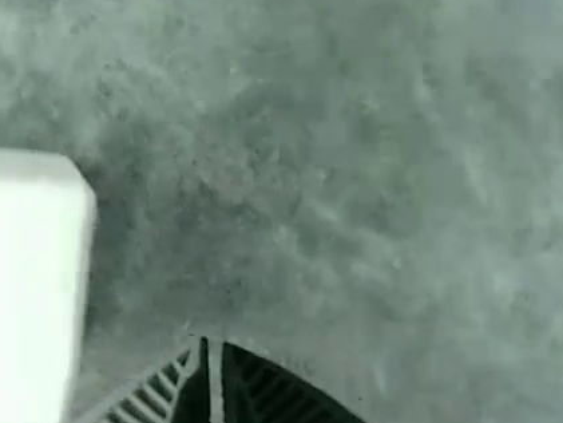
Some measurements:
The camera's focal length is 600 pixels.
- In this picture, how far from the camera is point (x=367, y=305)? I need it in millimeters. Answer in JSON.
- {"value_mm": 138}
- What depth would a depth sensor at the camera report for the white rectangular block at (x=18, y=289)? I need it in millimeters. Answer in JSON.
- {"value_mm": 107}
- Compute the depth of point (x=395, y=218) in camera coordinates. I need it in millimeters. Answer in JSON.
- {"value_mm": 136}
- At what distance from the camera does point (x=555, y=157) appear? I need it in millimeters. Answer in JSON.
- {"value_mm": 137}
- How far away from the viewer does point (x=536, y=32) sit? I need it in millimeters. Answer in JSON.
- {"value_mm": 132}
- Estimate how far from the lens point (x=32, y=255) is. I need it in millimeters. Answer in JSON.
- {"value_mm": 107}
